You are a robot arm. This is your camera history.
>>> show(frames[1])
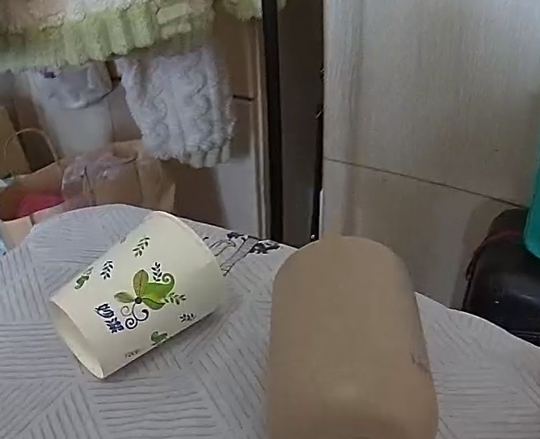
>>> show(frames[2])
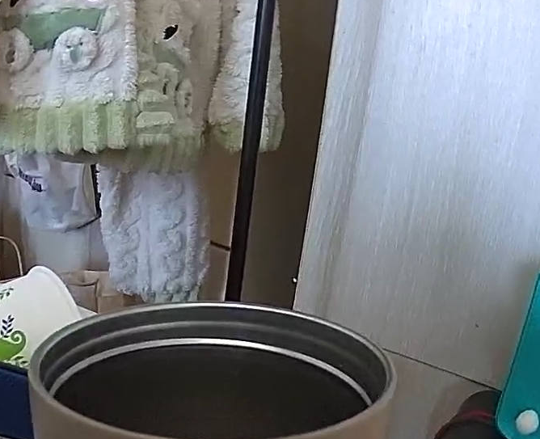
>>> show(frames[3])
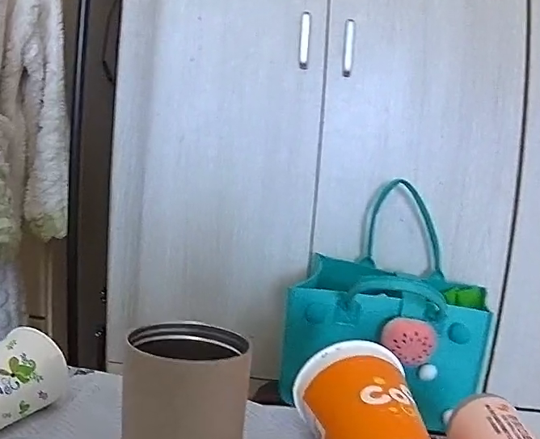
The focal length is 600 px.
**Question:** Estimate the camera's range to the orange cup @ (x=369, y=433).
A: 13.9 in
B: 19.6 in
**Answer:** A

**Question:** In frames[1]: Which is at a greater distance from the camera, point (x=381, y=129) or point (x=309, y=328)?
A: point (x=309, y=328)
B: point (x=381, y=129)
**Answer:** B

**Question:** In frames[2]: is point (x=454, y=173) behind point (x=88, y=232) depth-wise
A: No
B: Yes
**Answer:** A

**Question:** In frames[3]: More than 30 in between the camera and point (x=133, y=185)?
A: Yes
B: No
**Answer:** A

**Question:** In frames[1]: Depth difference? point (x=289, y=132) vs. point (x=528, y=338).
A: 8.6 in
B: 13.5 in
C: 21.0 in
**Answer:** C

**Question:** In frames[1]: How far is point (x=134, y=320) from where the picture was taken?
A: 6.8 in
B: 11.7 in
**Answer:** B

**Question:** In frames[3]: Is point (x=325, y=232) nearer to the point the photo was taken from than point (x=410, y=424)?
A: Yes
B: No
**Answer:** B

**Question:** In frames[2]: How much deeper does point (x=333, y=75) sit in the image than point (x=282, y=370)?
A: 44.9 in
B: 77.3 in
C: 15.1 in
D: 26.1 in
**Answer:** D

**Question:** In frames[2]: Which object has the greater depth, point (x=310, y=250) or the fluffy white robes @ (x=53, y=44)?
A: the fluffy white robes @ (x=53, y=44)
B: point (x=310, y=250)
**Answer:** B

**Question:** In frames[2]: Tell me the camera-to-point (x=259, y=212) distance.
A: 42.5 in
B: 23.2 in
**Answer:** A

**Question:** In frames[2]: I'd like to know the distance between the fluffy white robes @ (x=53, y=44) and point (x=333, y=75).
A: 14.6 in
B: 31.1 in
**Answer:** A

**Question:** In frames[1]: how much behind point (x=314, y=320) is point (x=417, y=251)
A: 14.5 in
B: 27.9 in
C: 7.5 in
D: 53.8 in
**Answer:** B

